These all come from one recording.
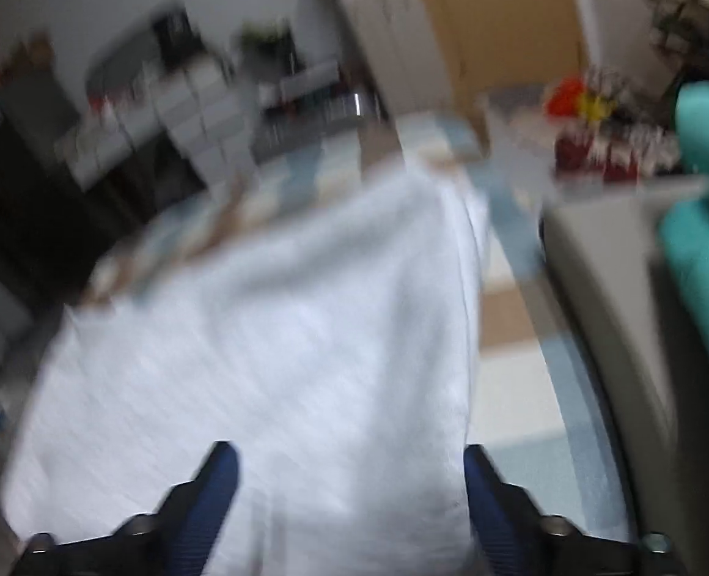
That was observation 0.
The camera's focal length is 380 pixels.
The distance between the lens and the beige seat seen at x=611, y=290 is 7 in.
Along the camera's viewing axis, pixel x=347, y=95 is 47 in out.
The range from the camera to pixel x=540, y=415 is 8 in.
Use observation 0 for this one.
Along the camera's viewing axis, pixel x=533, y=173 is 43 in out.
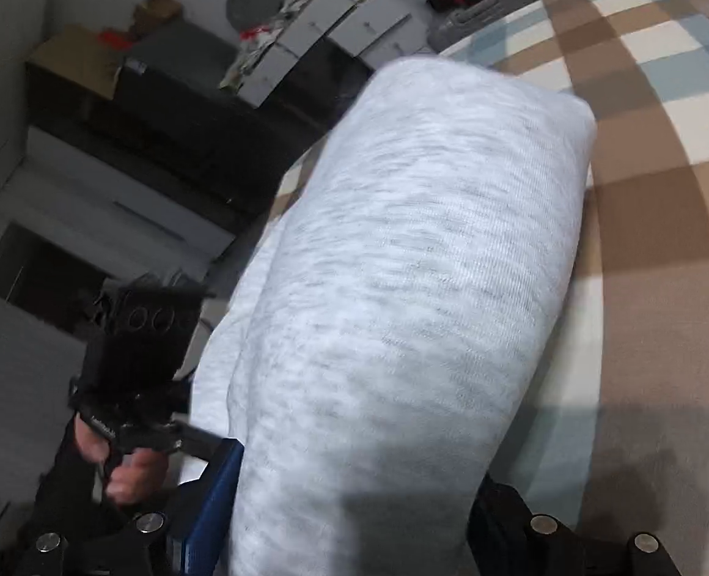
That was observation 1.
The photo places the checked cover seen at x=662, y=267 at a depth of 6 in.
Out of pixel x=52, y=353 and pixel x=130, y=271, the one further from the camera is pixel x=130, y=271.
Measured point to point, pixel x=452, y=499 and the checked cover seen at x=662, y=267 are 6 in apart.
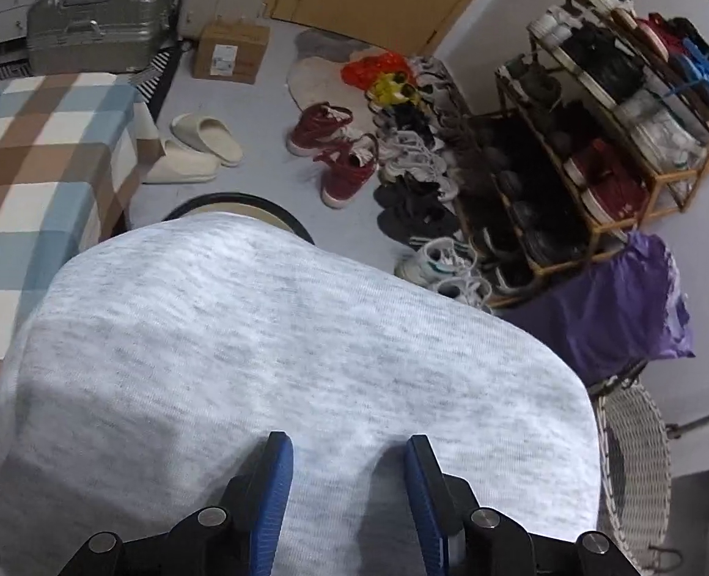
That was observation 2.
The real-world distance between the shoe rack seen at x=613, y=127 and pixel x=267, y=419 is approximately 39 in.
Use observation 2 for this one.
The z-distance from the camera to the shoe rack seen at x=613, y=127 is 27 in.
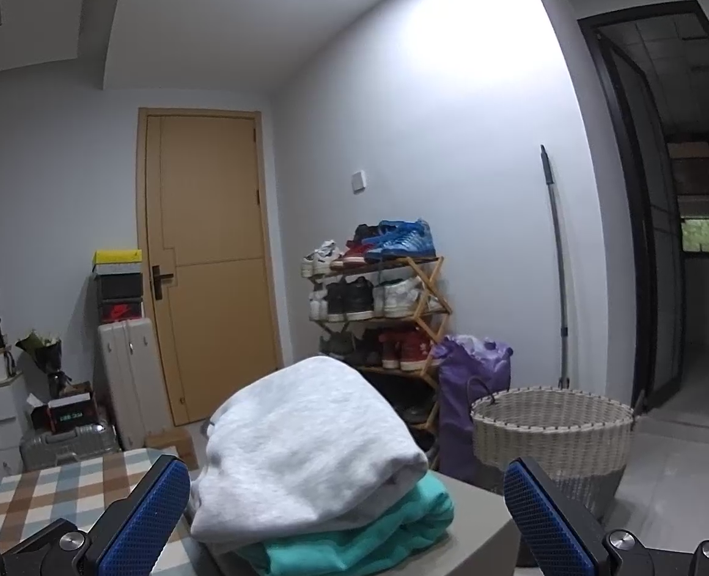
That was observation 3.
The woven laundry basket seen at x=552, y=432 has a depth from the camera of 29 in.
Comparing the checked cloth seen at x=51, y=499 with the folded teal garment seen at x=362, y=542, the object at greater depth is the checked cloth.
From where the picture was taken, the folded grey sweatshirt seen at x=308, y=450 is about 15 in away.
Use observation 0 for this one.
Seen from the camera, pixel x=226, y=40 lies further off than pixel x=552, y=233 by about 50 in.
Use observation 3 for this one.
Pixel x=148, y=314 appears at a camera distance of 82 in.
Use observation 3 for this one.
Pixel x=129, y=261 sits 66 in from the camera.
